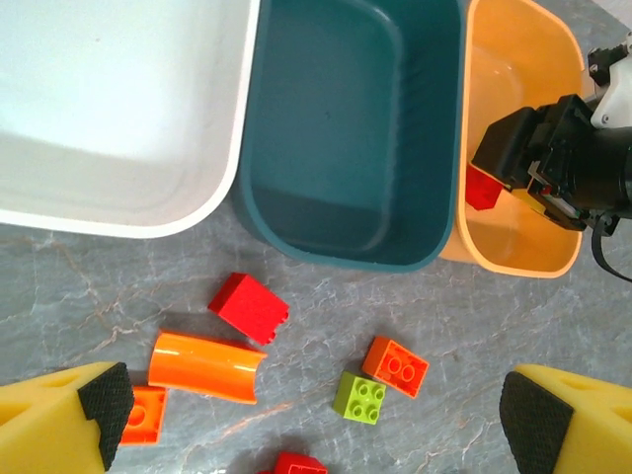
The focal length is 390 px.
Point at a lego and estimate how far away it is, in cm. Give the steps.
Position in the image: (395, 364)
Edges: (368, 351), (423, 379)
Size in pixels = √((423 - 368)² + (379 - 351)²) = 62 px
Physical size ≈ 5.3 cm
Depth = focal length × physical size / size in pixels = 390 × 5.3 / 62 = 33.3 cm
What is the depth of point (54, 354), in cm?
22.6
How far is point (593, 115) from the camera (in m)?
0.272
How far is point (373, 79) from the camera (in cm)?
33.7
